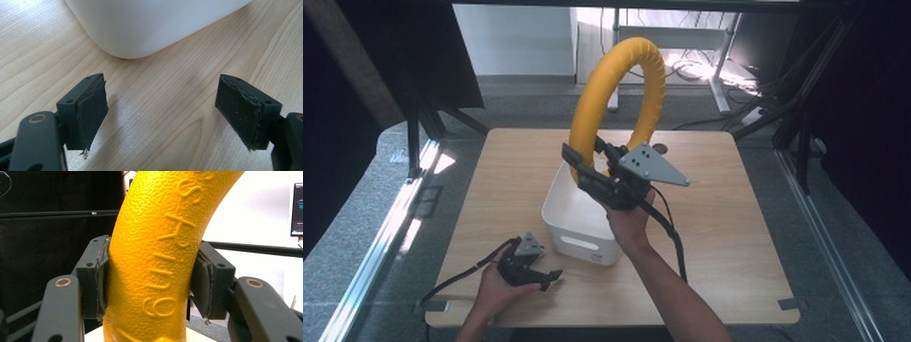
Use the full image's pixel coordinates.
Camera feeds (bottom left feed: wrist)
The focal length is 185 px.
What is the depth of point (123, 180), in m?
1.372
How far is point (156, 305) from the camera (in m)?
0.075
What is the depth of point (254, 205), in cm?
137.0
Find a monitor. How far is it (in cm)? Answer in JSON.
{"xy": [301, 209], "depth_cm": 120.8}
